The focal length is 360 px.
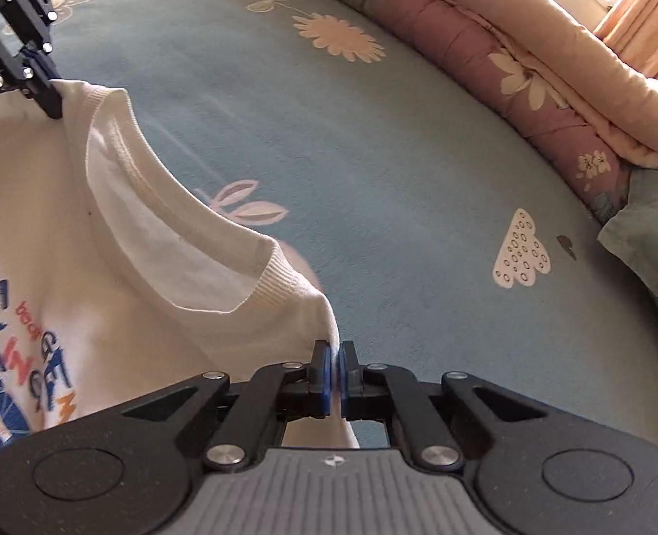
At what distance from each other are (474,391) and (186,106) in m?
0.318

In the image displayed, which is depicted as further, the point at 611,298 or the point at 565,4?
the point at 565,4

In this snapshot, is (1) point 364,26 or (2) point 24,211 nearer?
(2) point 24,211

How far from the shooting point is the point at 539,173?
45.7 cm

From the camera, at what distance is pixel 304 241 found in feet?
0.848

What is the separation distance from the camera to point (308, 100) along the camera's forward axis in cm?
34.8

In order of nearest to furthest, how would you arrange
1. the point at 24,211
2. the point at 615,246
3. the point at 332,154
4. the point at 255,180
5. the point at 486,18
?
the point at 24,211
the point at 255,180
the point at 332,154
the point at 615,246
the point at 486,18

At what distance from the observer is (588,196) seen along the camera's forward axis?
46.0 cm

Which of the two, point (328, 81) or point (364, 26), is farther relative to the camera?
point (364, 26)

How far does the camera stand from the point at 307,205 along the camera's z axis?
0.275 m

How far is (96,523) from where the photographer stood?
1.32 inches

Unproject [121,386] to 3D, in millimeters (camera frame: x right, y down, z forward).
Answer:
(-95, 55, 141)

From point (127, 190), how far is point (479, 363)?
0.260 metres

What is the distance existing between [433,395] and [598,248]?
505 mm

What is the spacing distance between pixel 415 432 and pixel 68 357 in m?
0.155

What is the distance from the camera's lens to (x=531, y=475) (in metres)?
0.045

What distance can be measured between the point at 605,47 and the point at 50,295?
0.715 m

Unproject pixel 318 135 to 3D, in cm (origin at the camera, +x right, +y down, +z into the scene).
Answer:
(-1.0, -12.3, 32.2)

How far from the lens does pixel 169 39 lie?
331 mm

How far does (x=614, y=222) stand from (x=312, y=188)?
0.435 meters

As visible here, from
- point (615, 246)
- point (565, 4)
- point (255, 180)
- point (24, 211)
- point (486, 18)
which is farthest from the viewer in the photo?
point (565, 4)

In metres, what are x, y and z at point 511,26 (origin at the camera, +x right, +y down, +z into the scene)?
(0.289, -0.383, 0.427)

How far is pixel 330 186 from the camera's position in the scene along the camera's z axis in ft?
0.964
